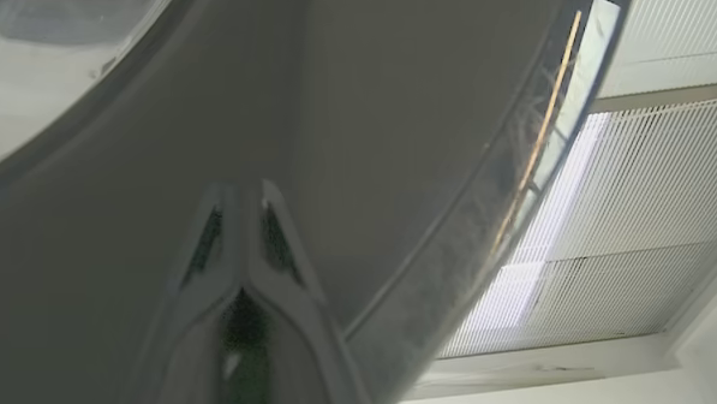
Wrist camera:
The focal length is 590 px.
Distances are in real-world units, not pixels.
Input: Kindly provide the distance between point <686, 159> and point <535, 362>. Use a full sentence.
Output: The actual distance between point <686, 159> and point <535, 362> is close to 132.4 cm.
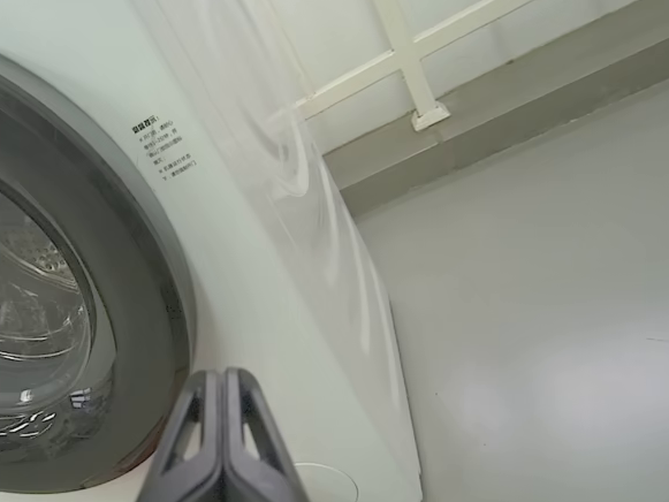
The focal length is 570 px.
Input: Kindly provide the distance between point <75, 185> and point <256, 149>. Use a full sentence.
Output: The actual distance between point <75, 185> and point <256, 149> is close to 19.5 cm.
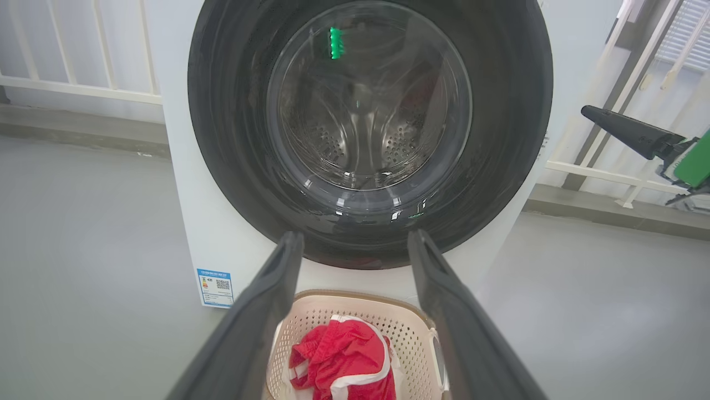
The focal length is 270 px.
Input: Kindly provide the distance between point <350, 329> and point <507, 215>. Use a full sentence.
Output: The actual distance between point <350, 329> and point <507, 215> is close to 34.7 cm.
